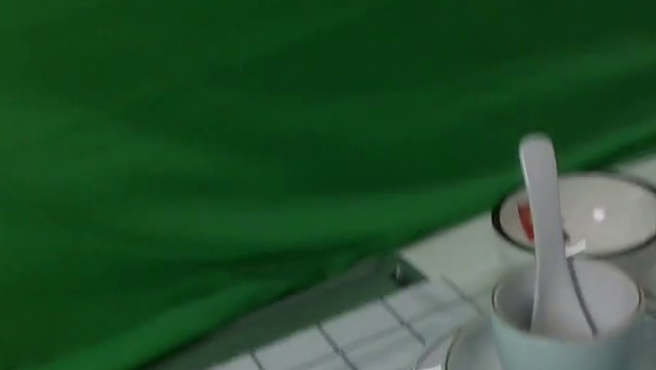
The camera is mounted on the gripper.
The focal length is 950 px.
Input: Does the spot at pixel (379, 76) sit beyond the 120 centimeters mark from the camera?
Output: no
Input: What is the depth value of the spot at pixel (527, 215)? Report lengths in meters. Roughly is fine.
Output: 0.63 meters
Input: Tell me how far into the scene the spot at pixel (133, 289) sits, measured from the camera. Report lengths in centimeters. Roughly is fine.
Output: 61 centimeters
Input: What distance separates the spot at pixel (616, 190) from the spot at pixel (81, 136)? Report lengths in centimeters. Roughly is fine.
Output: 35 centimeters
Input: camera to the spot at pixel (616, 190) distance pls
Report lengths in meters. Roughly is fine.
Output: 0.63 meters
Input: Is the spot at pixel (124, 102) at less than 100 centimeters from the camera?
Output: yes
